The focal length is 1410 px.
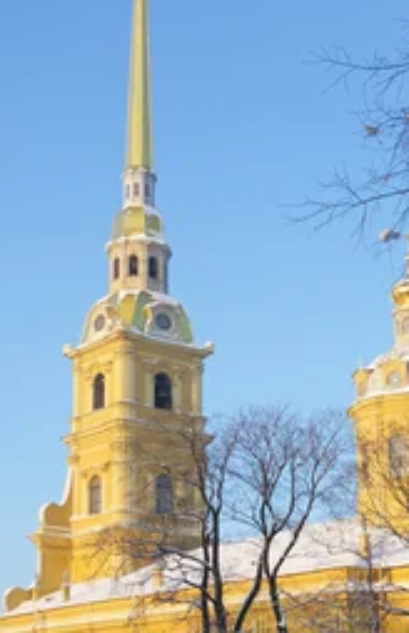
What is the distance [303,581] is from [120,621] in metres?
10.4

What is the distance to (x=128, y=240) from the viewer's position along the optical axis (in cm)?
7489

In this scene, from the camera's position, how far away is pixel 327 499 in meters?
43.7

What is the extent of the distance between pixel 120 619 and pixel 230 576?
604cm

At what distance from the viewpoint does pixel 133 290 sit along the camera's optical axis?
72767 millimetres

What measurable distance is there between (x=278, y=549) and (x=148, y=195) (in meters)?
23.9

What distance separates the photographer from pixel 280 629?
138 feet

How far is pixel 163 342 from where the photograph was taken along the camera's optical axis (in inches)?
2807

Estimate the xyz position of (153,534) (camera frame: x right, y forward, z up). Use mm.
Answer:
(-2095, 59185, -9050)

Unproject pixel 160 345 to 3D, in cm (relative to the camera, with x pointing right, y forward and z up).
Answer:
(-218, 7139, -144)

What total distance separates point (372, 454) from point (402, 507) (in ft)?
7.34

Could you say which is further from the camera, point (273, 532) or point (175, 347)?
point (175, 347)

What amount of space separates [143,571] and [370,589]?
2068 cm

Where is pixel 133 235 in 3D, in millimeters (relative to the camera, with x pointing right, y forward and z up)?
(-3752, 75049, 4306)

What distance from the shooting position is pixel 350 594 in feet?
155

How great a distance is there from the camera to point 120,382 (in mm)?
70277

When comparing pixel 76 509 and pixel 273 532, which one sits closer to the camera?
pixel 273 532

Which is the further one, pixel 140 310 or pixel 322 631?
pixel 140 310

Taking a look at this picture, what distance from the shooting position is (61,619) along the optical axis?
68253 millimetres

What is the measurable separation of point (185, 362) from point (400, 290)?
15351 millimetres

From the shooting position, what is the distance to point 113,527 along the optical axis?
214 feet
